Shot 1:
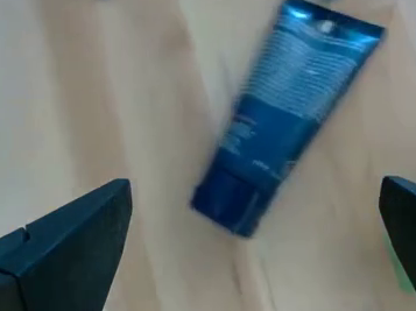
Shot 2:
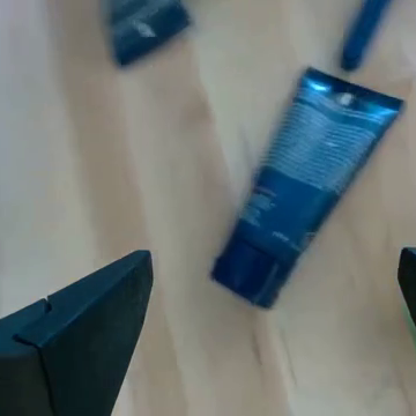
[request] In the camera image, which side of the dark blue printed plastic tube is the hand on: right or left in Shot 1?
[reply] left
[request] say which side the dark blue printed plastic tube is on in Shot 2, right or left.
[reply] right
